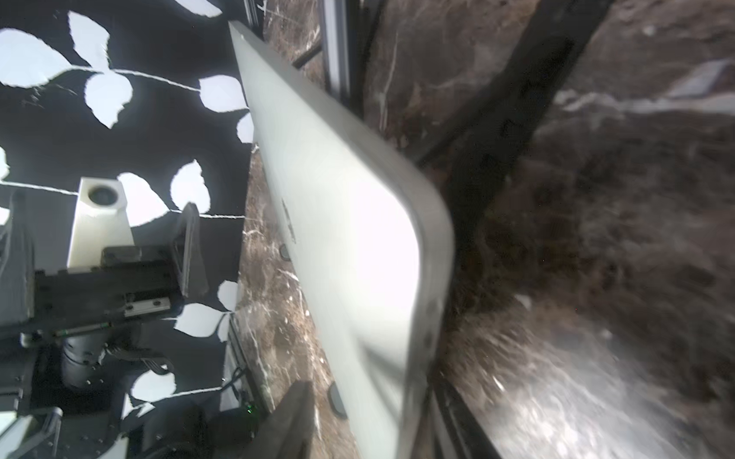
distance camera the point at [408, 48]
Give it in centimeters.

The depth is 21.2 cm.

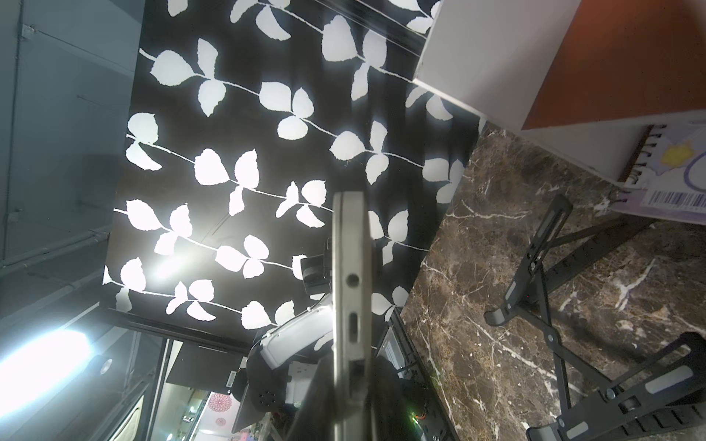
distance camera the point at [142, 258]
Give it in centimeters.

The depth is 75.0 cm.

